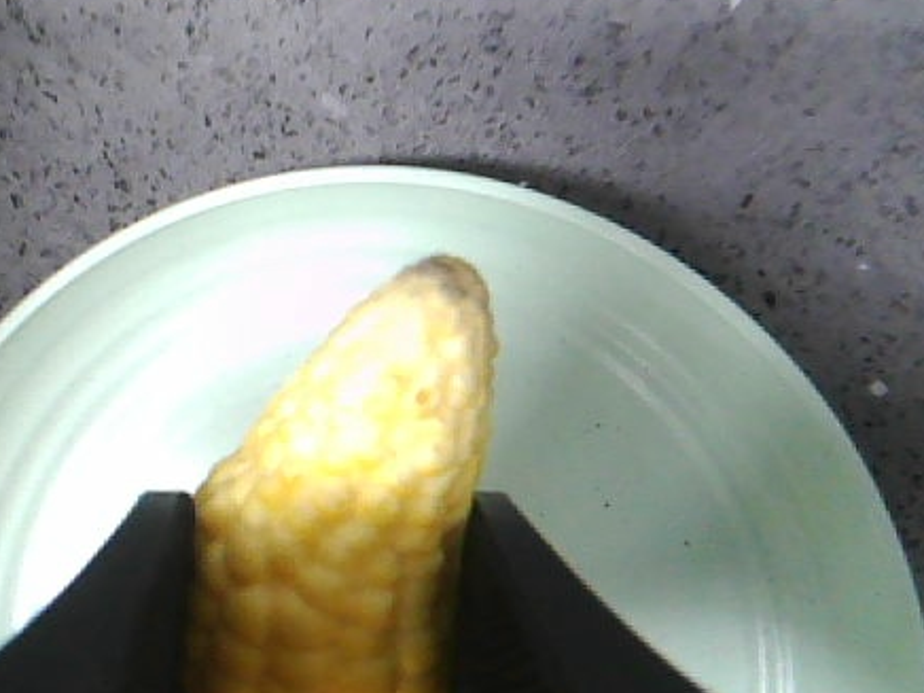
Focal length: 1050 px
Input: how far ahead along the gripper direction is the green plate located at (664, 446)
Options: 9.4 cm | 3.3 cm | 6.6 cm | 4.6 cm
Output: 6.6 cm
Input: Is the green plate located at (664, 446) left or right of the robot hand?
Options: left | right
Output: right
